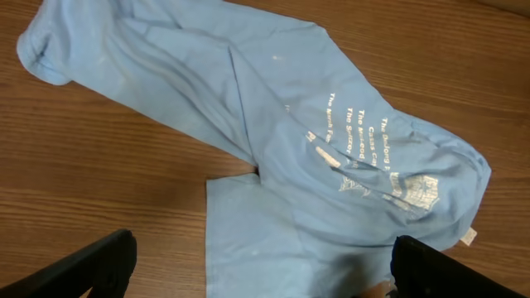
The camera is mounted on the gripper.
Does reaching the T-shirt at [230, 70] mean moving the hand left or right?
Answer: left
What's the approach-axis offset to the T-shirt at [230, 70] from the fingertips in mm? No need to be exact. Leave out the unit.
Answer: 297
